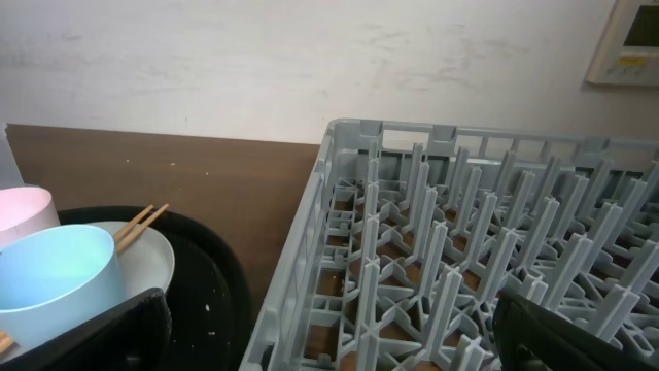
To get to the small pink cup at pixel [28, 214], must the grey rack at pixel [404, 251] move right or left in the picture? left
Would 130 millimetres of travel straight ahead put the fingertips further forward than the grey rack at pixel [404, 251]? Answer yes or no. No
